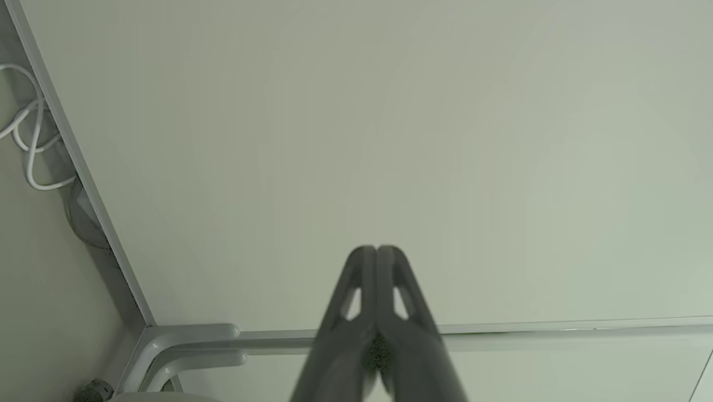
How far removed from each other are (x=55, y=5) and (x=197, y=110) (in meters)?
0.213

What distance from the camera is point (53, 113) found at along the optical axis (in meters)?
0.697

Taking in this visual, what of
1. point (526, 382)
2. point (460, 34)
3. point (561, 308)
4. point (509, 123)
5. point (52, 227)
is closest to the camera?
point (460, 34)

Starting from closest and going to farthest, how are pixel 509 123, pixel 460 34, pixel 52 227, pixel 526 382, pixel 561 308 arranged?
1. pixel 460 34
2. pixel 509 123
3. pixel 52 227
4. pixel 561 308
5. pixel 526 382

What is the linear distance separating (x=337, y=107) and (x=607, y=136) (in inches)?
16.09

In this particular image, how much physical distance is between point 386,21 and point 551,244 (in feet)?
1.523

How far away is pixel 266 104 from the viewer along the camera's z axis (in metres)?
0.678

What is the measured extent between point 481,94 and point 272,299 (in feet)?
1.730

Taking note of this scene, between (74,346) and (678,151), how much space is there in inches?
41.23

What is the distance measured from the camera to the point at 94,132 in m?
0.711

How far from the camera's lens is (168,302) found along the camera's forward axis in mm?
888

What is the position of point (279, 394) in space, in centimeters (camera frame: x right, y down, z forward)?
(-17.4, 43.9, 102.2)

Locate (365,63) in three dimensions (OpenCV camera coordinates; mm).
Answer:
(13, -189, 639)

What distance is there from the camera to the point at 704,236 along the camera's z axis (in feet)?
2.463

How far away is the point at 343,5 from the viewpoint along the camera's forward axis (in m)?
0.604

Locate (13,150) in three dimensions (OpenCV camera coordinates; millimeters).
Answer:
(-506, -74, 701)

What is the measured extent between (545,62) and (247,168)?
466 millimetres

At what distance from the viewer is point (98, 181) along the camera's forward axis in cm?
75.6

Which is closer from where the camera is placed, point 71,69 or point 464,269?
point 71,69

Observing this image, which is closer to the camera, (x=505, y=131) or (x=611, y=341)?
(x=505, y=131)

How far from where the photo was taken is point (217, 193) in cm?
75.6

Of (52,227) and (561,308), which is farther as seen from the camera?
(561,308)

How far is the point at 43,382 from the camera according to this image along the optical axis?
0.714m
